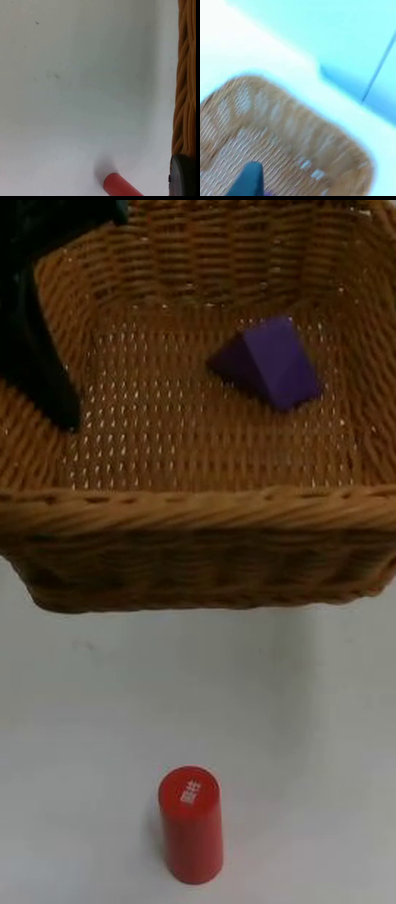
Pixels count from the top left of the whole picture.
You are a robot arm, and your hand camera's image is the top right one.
From the camera, how far is the surface at (x=324, y=59), in meters? -> Approximately 0.694 m.
Say how far the basket seen at (x=267, y=146) is from the surface at (x=296, y=131). Give it in meters. -> The distance is about 0.085 m.
Of the surface at (x=276, y=139) and the surface at (x=324, y=119), which is a longer way from the camera? -> the surface at (x=276, y=139)
distance camera the basket seen at (x=267, y=146)
Give it in meters. -> Its depth is about 0.595 m.
Depth-wise, which is further back, the surface at (x=352, y=78) or the surface at (x=296, y=131)? -> The surface at (x=352, y=78) is further.
